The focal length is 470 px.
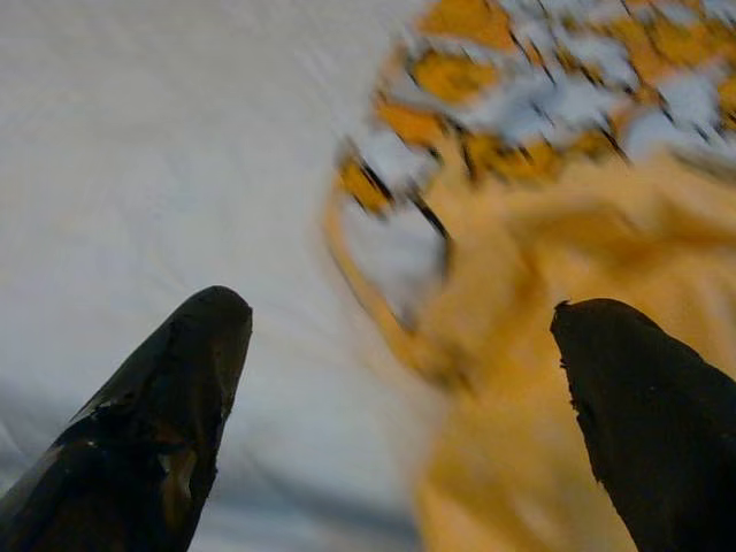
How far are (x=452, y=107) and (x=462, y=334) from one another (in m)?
0.279

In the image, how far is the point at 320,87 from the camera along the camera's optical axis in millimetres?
481

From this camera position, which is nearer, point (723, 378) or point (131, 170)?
point (723, 378)

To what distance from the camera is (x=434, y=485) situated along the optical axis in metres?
0.181

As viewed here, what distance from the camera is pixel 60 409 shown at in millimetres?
248

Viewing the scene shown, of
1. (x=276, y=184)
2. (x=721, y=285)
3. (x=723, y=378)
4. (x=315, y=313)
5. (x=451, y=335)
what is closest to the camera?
(x=723, y=378)

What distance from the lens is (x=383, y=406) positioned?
0.222m

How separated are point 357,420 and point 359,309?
0.080 m

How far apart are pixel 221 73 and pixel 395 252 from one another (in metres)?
0.357

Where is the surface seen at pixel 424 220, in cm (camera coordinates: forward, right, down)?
(27.4, 3.4, -3.1)

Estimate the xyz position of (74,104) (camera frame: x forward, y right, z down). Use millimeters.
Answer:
(453, -287, -166)

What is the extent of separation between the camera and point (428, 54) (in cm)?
51.9

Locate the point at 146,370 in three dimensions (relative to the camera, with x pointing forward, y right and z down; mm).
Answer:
(68, -32, 14)

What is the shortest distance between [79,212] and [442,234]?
271 millimetres

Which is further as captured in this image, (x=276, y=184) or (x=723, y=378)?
(x=276, y=184)

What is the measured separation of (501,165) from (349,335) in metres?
0.192

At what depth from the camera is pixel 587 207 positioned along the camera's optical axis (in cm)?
19.2

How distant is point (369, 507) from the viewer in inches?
7.93

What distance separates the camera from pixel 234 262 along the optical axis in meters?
0.312

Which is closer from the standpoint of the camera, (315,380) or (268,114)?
(315,380)

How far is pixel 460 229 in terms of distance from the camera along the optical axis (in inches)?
10.18

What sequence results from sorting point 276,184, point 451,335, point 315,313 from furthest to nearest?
1. point 276,184
2. point 315,313
3. point 451,335

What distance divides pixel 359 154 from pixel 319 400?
0.222 m
